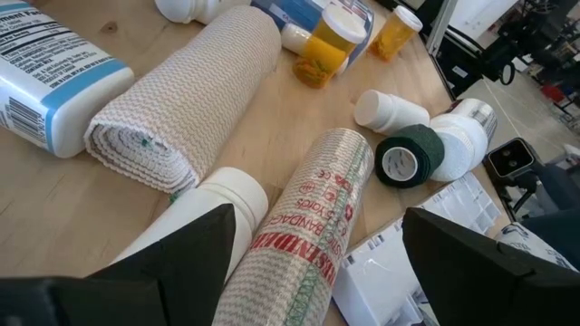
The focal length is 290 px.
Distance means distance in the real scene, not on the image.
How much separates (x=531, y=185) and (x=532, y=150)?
4.7 centimetres

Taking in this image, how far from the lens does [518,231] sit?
0.273m

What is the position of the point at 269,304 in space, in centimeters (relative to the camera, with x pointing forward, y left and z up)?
(11.5, 0.9, -5.5)

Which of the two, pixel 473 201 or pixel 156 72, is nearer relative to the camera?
pixel 156 72

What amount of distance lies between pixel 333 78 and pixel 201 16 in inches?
6.40

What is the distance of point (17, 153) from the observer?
0.136m

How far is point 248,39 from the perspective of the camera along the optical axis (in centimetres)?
21.3

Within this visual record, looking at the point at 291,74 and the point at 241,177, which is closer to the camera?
the point at 241,177

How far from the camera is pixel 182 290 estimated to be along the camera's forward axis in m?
0.067

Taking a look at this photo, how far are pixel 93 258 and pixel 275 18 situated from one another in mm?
312

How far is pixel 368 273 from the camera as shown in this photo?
0.556ft

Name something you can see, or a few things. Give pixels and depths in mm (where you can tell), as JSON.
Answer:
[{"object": "white tube", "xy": [217, 204]}, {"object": "printed bandage roll", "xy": [312, 225], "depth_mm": 141}]

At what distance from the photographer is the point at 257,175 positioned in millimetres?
204

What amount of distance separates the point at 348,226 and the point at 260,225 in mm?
48

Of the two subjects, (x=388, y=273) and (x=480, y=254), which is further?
(x=388, y=273)

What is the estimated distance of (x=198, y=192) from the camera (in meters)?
0.138

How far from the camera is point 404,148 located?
24.9 cm

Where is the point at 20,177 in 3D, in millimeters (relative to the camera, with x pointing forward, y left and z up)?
(132, 123, -5)
